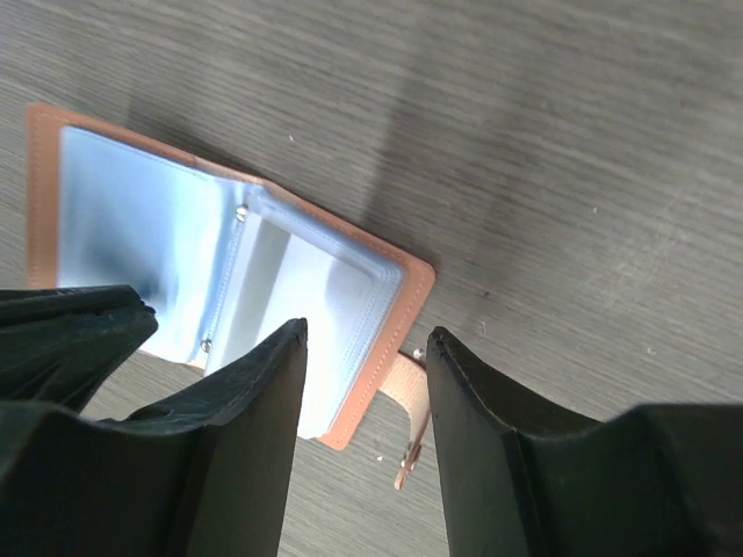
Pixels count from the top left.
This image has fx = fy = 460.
Q1. Would taping a card over the right half of the image leave the card holder at (230, 255) mostly uncovered?
A1. yes

Q2. Poking the tan leather cover at (44, 118) so it moves toward the image's vertical centre line: right or left side?
A2. left

